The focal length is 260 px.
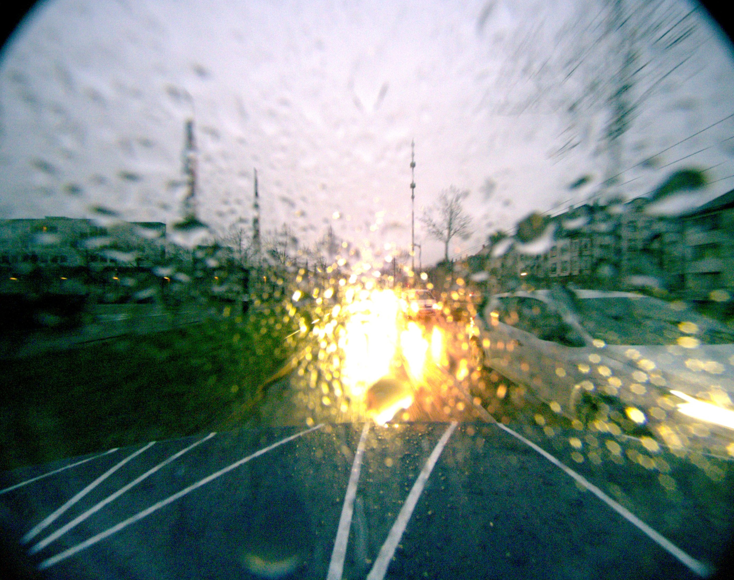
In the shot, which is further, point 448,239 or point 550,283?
point 550,283

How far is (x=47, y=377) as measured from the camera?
15.6 ft

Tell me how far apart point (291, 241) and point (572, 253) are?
50145 mm

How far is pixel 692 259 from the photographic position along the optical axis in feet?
98.0

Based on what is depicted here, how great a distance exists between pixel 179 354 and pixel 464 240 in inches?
680

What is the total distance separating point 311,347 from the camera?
7297 millimetres

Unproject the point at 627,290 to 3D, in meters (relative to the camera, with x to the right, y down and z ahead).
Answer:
(45.35, -0.41, 45.20)

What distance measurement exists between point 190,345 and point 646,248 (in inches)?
2561

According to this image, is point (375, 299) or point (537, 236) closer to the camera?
point (375, 299)

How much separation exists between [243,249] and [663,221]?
72.2 metres

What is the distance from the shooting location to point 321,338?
28.5 feet

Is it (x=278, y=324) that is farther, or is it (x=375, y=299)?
(x=375, y=299)

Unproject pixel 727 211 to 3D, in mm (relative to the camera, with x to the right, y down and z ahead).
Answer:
(37572, -8507, 27007)

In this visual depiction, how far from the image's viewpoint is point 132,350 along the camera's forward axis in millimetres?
7015

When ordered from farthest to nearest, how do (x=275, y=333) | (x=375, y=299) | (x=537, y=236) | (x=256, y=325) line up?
(x=537, y=236), (x=375, y=299), (x=256, y=325), (x=275, y=333)

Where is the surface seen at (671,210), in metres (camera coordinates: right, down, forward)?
(57.45, -15.53, 48.92)

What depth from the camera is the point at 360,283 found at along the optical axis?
15.5 m

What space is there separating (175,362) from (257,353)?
164cm

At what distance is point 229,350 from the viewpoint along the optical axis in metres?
6.82

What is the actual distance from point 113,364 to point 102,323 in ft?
34.2

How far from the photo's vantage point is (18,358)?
6414 mm

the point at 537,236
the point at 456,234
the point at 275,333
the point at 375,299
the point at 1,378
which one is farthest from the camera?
the point at 537,236

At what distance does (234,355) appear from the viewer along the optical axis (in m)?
6.14
